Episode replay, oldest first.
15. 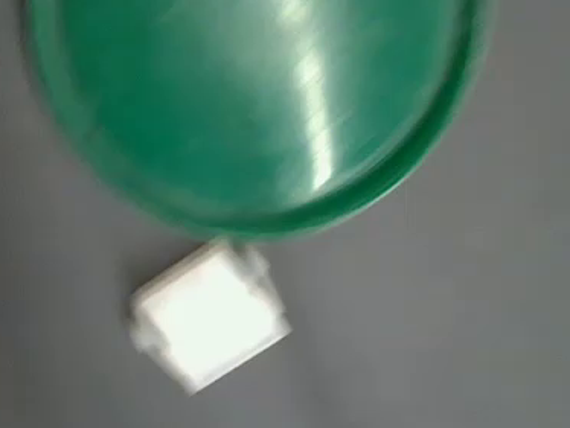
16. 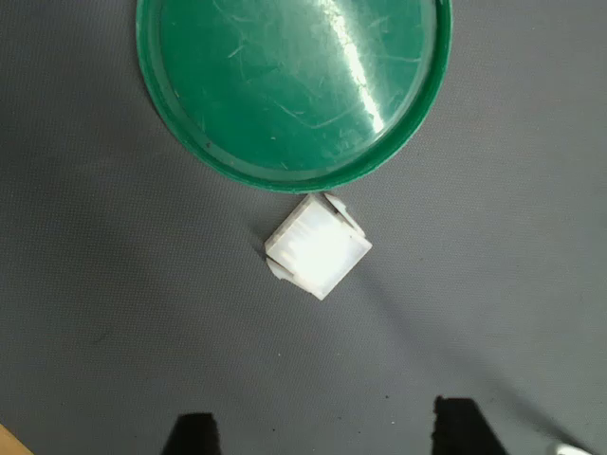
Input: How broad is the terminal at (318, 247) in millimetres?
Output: 29
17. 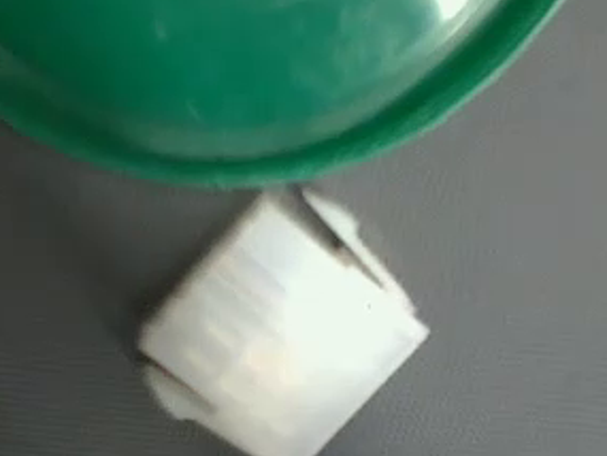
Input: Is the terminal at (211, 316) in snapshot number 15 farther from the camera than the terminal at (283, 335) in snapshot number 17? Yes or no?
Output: yes
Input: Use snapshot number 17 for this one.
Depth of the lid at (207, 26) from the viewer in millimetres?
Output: 144
